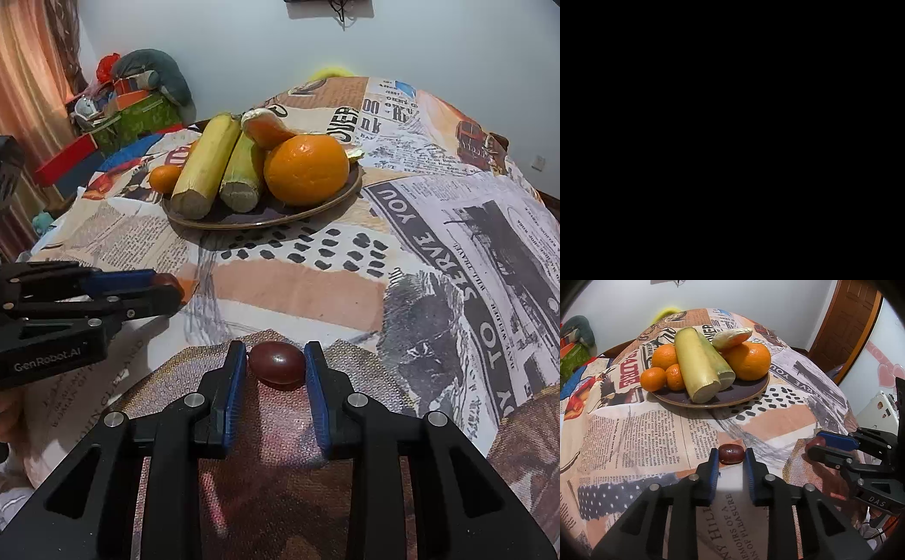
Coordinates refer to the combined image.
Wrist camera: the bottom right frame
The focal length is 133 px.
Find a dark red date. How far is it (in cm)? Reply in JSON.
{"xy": [731, 453], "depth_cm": 11.7}
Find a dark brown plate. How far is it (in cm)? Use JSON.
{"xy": [749, 391], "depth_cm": 16.6}
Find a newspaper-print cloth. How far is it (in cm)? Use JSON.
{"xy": [625, 435], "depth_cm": 11.2}
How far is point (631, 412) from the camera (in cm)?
13.0
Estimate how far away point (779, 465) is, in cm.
12.6
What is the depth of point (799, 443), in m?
0.144
